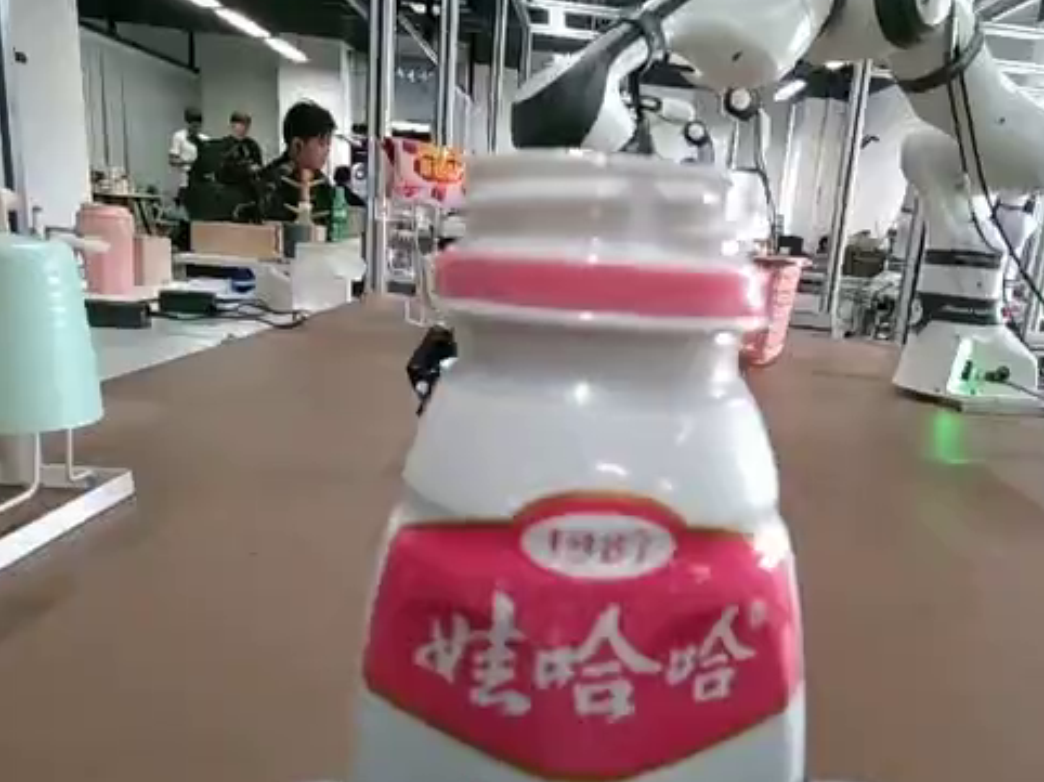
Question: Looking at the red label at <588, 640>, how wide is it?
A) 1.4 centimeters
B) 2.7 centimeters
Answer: B

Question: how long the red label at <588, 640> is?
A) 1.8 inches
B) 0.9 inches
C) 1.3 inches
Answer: A

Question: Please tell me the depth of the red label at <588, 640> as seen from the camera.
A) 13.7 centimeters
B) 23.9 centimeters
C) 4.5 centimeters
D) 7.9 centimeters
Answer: D

